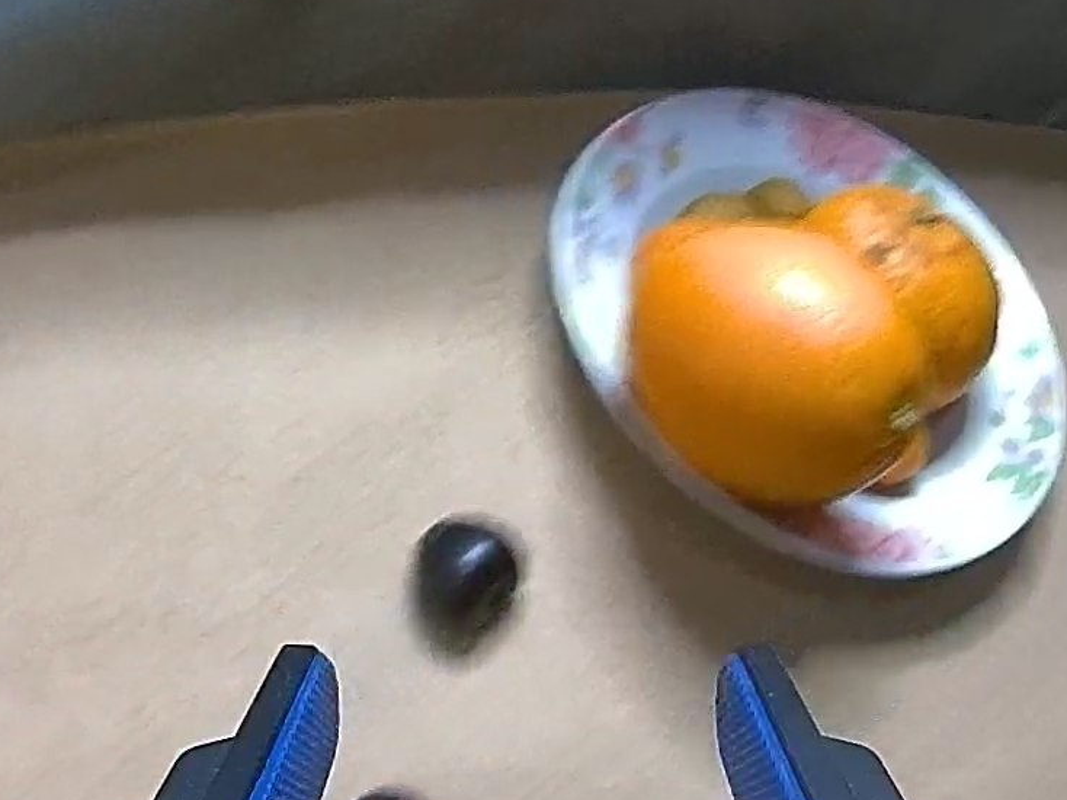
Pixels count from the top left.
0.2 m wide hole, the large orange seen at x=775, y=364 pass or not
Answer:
Yes
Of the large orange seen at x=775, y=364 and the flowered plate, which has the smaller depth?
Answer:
The large orange
